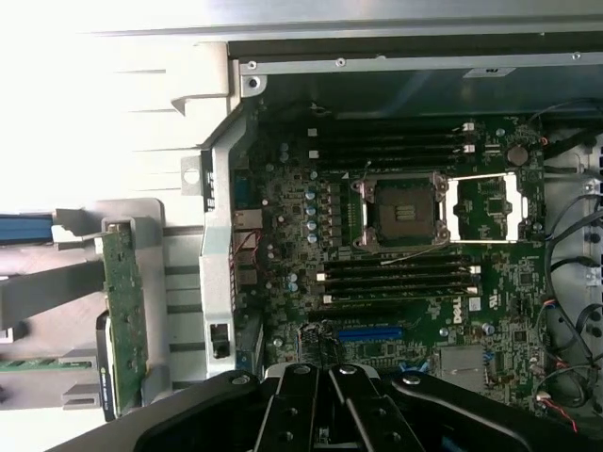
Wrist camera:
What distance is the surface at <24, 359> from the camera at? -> 36 cm.
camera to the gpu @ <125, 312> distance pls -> 31 cm.
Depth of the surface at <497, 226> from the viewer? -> 36 cm.
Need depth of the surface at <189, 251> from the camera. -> 37 cm.
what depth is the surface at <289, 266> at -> 36 cm.
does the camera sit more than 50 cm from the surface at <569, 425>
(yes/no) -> No.
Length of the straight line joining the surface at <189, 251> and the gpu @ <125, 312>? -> 9 cm.
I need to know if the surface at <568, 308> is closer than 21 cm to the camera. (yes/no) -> No.
